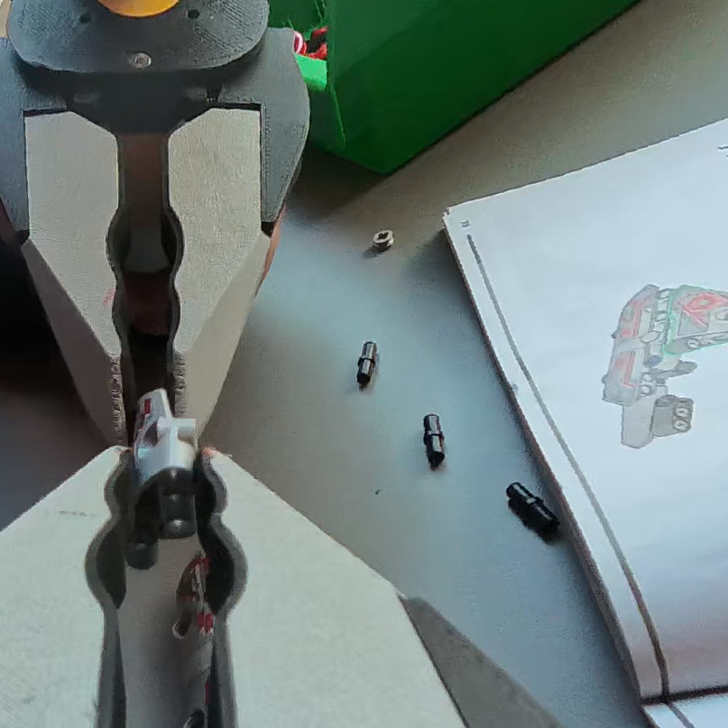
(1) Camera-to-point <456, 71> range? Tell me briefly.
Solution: Point <456, 71> has a depth from the camera of 13.6 inches.
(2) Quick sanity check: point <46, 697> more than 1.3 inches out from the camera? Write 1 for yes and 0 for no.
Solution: 1
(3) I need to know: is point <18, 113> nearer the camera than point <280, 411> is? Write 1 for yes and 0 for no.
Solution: 1
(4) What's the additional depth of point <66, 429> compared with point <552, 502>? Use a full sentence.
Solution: From the camera, point <66, 429> is more distant than point <552, 502> by 3.2 inches.
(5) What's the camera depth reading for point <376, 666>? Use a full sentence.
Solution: From where the picture was taken, point <376, 666> is about 3.2 inches away.
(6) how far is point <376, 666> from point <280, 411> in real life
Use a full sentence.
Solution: The segment joining point <280, 411> and point <376, 666> has a length of 7.2 inches.
